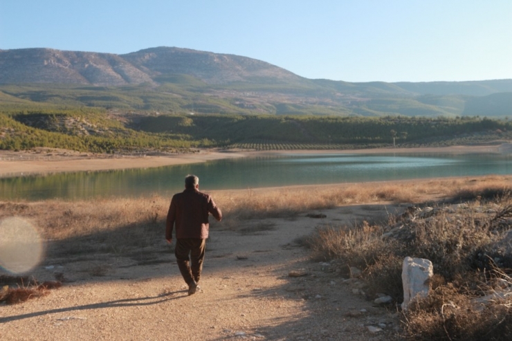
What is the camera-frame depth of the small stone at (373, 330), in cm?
520.7
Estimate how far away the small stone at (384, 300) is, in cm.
609.4
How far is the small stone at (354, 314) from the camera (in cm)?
578.9
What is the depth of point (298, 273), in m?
7.816
